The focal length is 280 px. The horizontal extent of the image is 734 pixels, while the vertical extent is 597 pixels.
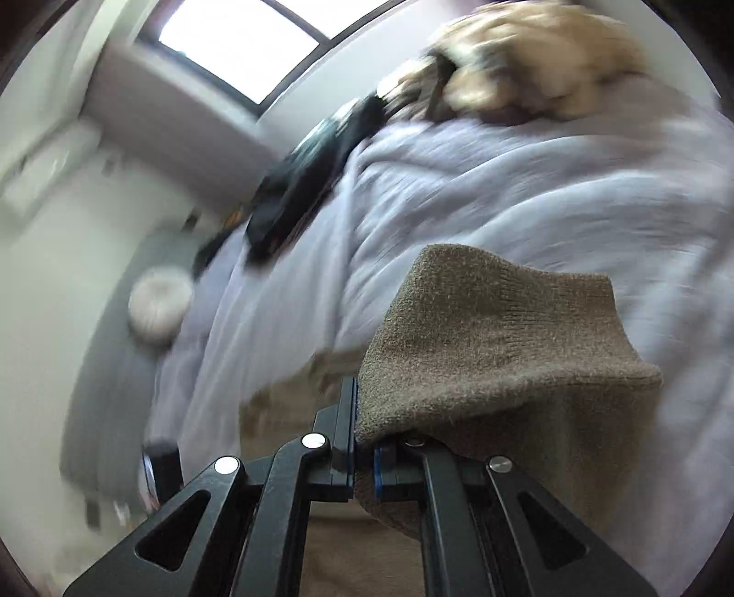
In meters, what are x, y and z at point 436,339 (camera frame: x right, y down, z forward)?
(0.030, 0.010, 0.107)

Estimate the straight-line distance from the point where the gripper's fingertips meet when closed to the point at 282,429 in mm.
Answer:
289

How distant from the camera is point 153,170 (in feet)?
4.71

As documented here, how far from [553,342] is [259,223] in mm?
719

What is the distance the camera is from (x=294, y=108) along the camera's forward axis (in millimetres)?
1293

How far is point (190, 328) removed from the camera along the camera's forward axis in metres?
0.92

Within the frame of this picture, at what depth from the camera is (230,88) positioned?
3.776ft

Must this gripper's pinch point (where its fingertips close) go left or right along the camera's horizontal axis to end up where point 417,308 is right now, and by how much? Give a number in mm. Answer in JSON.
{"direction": "right", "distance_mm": 23}

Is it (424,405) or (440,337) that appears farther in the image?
(440,337)

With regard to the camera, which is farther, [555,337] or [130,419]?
[130,419]

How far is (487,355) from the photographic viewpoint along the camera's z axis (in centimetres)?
9.6

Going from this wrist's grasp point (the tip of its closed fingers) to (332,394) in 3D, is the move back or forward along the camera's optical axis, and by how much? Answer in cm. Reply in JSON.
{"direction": "forward", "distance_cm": 20.4}

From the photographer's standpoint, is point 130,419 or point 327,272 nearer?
point 327,272

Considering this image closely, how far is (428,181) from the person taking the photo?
1.222 ft

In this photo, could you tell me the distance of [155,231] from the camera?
127.1 centimetres

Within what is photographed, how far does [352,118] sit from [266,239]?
425 mm

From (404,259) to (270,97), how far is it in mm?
1615

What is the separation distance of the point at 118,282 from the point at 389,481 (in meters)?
1.57

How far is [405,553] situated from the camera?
180 mm

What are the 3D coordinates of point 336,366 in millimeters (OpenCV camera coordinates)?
(-30, 66, 349)

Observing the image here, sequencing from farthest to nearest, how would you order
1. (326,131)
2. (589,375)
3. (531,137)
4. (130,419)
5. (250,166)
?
(250,166), (130,419), (326,131), (531,137), (589,375)

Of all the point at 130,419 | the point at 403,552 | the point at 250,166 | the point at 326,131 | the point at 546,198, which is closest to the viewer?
the point at 403,552

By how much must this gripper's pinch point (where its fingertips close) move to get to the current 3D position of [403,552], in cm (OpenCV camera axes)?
(3.7, 17.4, 5.2)

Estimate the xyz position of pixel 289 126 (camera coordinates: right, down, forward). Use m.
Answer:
(-0.424, -1.120, 1.392)

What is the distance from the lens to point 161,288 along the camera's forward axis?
1.08m

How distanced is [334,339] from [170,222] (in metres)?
1.61

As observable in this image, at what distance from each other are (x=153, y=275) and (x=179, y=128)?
39.79 inches
